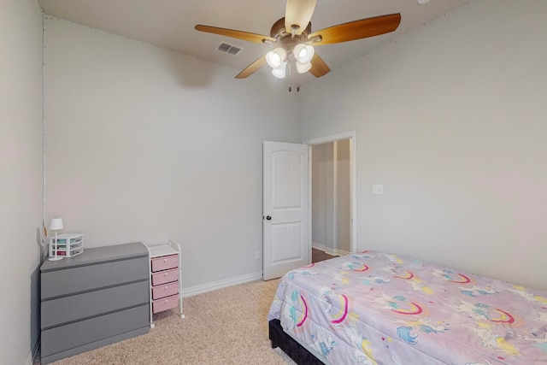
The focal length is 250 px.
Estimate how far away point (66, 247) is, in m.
2.139
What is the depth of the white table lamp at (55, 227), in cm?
210.2
